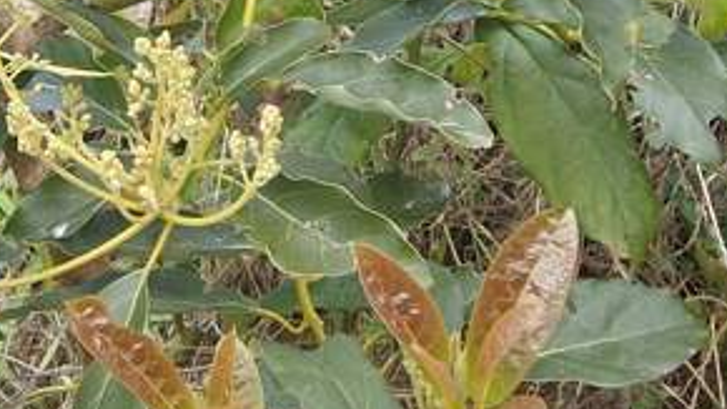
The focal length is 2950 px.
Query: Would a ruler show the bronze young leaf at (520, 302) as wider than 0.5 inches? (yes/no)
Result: Yes.
